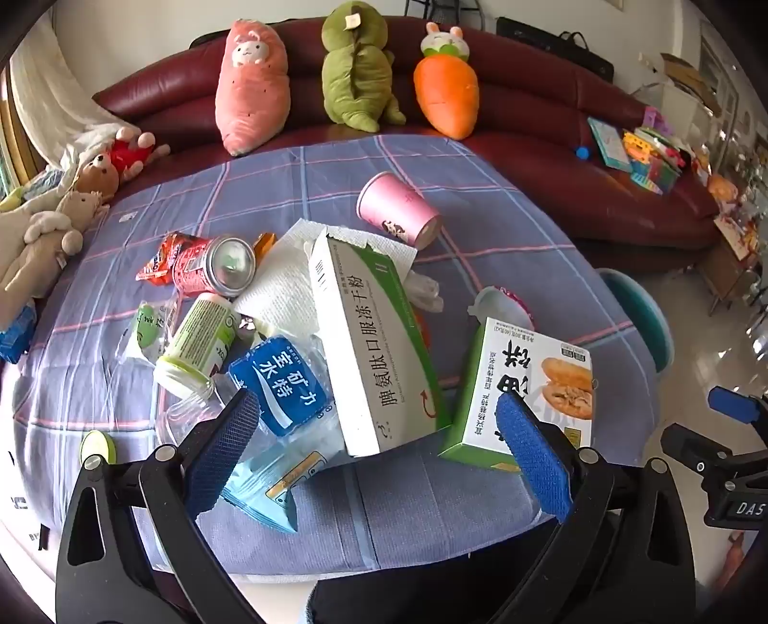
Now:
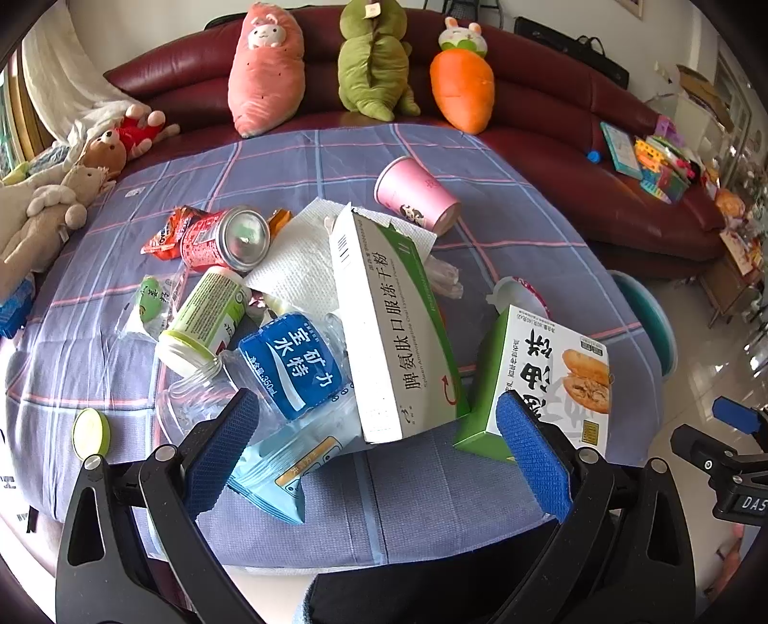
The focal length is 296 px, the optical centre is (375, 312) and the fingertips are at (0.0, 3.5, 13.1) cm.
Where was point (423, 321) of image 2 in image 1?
[400, 338]
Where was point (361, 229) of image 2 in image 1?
[336, 253]
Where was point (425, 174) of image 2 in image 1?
[406, 188]
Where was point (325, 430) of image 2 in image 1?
[310, 446]
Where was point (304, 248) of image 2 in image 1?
[287, 272]
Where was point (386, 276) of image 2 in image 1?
[362, 298]
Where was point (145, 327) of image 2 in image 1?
[143, 352]
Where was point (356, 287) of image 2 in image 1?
[332, 311]
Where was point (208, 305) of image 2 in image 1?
[200, 330]
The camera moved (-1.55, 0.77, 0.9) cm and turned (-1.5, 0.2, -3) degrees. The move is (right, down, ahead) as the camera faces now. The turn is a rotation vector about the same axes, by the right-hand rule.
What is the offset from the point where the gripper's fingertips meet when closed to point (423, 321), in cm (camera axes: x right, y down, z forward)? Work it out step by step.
Match in image 1: (400, 338)
Lens distortion: small
With the camera's turn undone = (400, 338) rotated by (1.5, -0.2, 3) degrees = (398, 331)
Parallax in x = 398 - 423 = -25 px
Pixels from centre = 398 - 375 = 23 px
Depth = (focal length * move right - pixels from centre * move ahead) / parallax = (296 * (-1.55) - 23 * 0.9) / (-25) = (-458.8 - 20.7) / (-25) = -479.5 / (-25) = 19.2 cm
Right of the camera = (x - centre x) * depth / focal length = (423 - 375) * 19.2 / 296 = 3.1 cm
Down from the camera = (y - centre y) * depth / focal length = (321 - 312) * 19.2 / 296 = 0.6 cm
From the fingertips = (right, down, depth) - fingertips = (3.1, 0.6, 19.2) - (0.0, 3.5, 13.1) = (3.1, -2.9, 6.1) cm
If I closed now, would that point be between the fingertips? no
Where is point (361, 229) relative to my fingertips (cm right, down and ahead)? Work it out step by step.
Match in image 1: (336, 253)
Lens distortion: small
With the camera's turn undone = (336, 253) rotated by (1.5, -0.2, 3) degrees = (338, 243)
Parallax in x = 338 - 361 = -23 px
Pixels from centre = 338 - 375 = -37 px
Depth = (focal length * move right - pixels from centre * move ahead) / parallax = (296 * (-1.55) - (-37) * 0.9) / (-23) = (-458.8 - (-33.3)) / (-23) = -425.5 / (-23) = 18.5 cm
Right of the camera: about -1.0 cm
Down from the camera: about -5.4 cm
From the fingertips = (right, down, depth) - fingertips = (-1.0, -5.4, 18.5) - (0.0, 3.5, 13.1) = (-1.0, -8.9, 5.4) cm
If I closed now, would that point be between the fingertips? no
